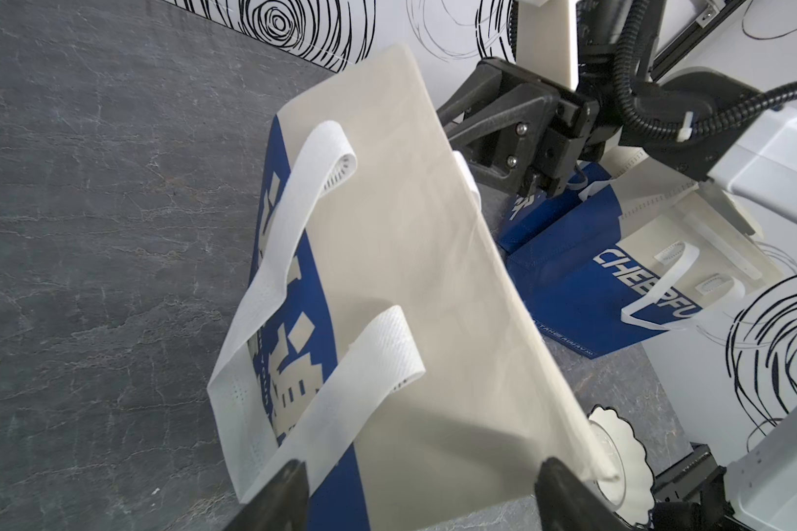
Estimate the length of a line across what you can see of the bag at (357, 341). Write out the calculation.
Actual size ~ 17.4 cm
Endpoints: (266, 157), (445, 519)
Size in the image = sqrt((445 - 266)**2 + (519 - 157)**2) = 404 px
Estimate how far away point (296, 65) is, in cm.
51.7
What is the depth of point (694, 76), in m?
0.238
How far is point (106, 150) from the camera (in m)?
0.313
